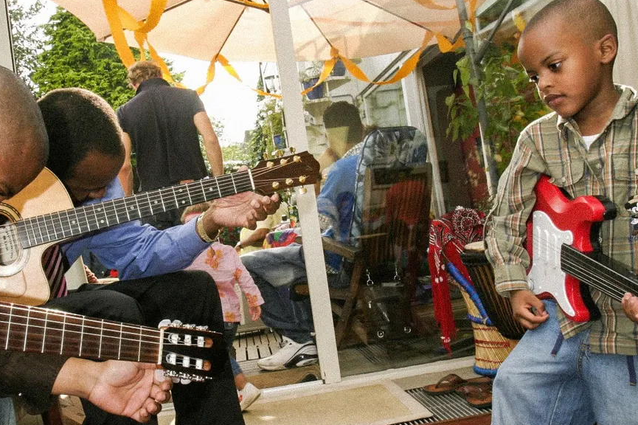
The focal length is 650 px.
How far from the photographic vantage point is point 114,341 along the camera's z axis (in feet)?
3.94

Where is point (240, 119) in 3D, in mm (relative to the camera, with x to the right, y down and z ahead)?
(-376, -446, 3097)

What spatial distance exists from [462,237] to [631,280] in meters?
1.83

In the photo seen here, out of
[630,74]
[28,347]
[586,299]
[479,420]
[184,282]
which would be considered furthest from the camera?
[630,74]

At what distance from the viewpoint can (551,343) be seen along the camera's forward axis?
1.49 metres

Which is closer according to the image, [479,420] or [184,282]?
[184,282]

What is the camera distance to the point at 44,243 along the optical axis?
5.96 ft

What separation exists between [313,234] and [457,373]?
3.11 feet

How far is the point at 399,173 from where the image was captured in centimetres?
320

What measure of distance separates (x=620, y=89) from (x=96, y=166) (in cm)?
147

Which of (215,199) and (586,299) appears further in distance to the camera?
(215,199)

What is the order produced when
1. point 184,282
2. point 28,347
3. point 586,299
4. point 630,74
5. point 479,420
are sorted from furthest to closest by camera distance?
1. point 630,74
2. point 479,420
3. point 184,282
4. point 586,299
5. point 28,347

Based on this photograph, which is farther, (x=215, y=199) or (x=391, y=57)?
(x=391, y=57)

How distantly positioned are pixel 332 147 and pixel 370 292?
74 centimetres

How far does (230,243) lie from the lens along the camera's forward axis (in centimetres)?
310

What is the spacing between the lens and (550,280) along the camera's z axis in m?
1.48

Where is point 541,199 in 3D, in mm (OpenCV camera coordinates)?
(519, -29, 1552)

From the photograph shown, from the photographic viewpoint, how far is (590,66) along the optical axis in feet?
4.80

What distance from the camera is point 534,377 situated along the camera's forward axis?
147 centimetres

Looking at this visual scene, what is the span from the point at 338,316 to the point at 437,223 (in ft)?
2.12

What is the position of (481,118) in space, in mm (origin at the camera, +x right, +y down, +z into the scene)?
(797, -462, 3270)

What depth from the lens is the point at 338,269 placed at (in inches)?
124

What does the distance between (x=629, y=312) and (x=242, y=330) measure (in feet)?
7.16
